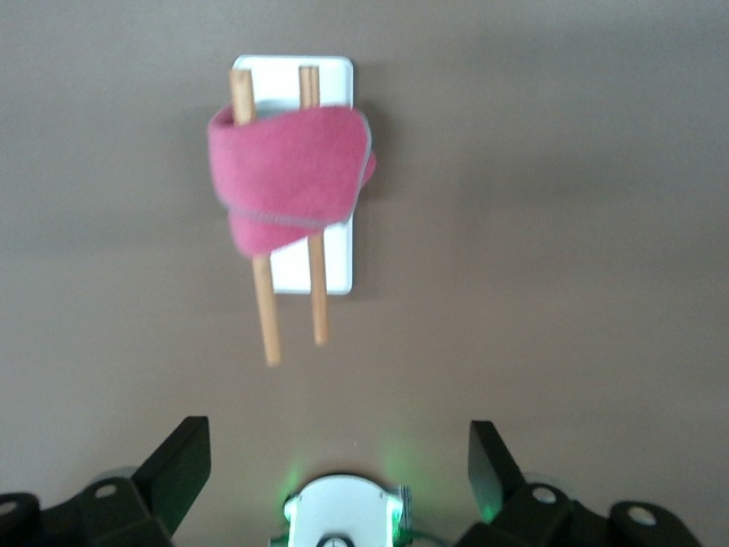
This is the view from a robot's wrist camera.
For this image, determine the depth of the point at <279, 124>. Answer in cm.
30.0 centimeters

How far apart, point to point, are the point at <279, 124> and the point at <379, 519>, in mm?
586 millimeters

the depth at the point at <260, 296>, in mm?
365 millimeters

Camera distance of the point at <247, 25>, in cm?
37.7 centimeters

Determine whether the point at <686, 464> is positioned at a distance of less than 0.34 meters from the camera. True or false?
false

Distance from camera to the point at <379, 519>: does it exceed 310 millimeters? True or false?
true

